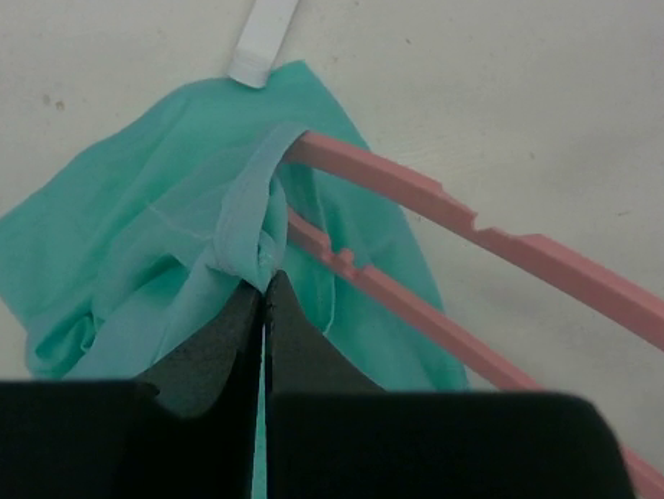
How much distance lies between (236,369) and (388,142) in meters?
0.360

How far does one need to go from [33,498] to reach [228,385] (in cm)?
4.9

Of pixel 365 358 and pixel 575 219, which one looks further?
pixel 575 219

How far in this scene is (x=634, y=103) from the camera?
1.490 ft

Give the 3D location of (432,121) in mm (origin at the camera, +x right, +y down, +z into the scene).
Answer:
(77, -98, 432)

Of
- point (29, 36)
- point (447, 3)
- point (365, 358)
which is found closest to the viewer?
point (365, 358)

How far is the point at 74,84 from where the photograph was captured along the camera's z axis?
1.311ft

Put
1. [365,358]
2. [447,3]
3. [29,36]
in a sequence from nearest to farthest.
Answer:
[365,358] → [29,36] → [447,3]

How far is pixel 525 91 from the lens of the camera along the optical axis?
44.3 centimetres

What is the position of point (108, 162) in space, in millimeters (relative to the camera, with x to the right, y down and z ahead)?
(-162, -63, 393)

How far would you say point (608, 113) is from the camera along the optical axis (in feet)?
1.479

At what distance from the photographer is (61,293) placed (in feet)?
1.258

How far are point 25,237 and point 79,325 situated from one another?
0.078m

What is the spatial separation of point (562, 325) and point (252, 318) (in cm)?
37.6

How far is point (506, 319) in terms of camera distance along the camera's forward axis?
43.0cm

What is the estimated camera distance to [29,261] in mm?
386

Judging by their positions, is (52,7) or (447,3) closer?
(52,7)

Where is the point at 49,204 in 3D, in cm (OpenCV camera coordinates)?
(-20.4, -3.3, 38.9)

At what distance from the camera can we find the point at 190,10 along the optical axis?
0.414m

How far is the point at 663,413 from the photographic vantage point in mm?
441

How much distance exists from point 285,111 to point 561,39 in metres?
0.230

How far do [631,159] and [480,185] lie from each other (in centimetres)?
12.5

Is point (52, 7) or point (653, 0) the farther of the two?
point (653, 0)
